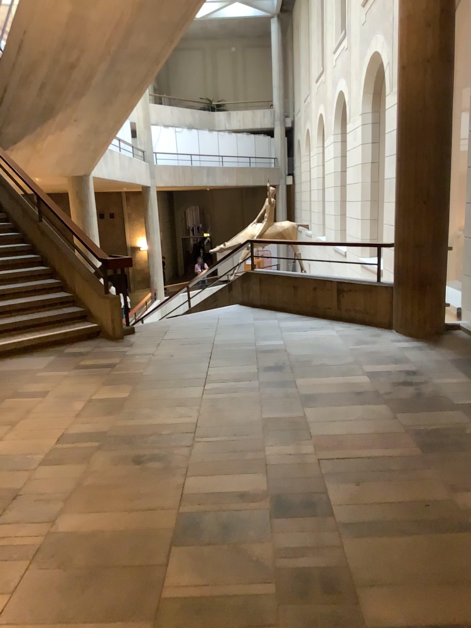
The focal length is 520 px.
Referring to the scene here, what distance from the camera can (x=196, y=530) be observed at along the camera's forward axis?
2.42 m

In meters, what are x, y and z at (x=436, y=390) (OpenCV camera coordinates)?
(1.54, 0.63, 3.97)

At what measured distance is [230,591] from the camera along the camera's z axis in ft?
6.66

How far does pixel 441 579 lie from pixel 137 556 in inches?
49.2

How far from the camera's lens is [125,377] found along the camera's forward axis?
466cm

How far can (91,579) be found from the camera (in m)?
2.13

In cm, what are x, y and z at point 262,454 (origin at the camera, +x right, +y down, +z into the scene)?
(17, 88, 313)

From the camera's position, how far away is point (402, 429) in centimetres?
335

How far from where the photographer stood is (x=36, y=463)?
311 cm

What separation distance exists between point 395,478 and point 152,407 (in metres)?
1.88

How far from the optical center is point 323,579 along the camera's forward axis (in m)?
2.07

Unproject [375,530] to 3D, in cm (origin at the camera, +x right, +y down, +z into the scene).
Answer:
(64, 101, 237)

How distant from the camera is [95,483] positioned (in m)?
2.87

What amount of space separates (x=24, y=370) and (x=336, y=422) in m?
3.02

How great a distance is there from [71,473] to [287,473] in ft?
4.04

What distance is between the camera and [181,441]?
3.33 metres
